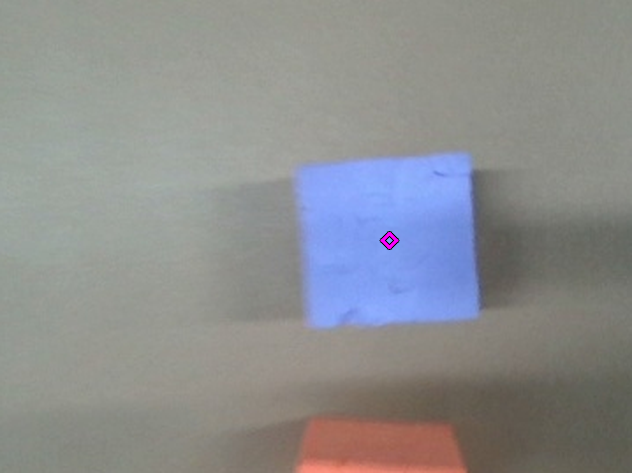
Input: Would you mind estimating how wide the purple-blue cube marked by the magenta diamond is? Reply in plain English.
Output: The span of the purple-blue cube marked by the magenta diamond from edge to edge is 6.1 centimeters.
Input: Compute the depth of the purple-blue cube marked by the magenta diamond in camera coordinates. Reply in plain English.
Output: The purple-blue cube marked by the magenta diamond lies at roughly 24.1 centimeters from the camera.
